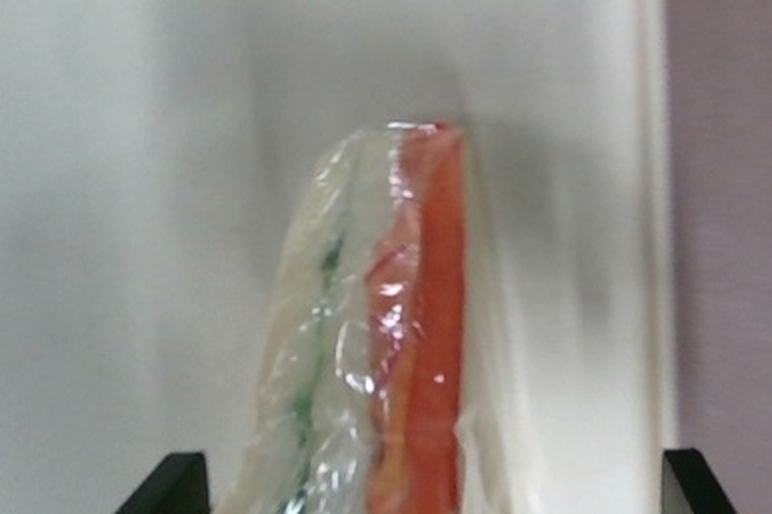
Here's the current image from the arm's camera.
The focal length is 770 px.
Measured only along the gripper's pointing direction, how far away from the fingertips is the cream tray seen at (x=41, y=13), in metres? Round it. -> about 0.09 m
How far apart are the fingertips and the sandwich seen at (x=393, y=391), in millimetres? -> about 22 mm
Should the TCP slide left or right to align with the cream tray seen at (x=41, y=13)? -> left
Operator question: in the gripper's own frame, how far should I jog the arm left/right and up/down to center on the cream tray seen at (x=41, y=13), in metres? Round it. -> 0.13 m left, then 0.10 m up
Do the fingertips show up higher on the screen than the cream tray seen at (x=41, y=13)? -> no
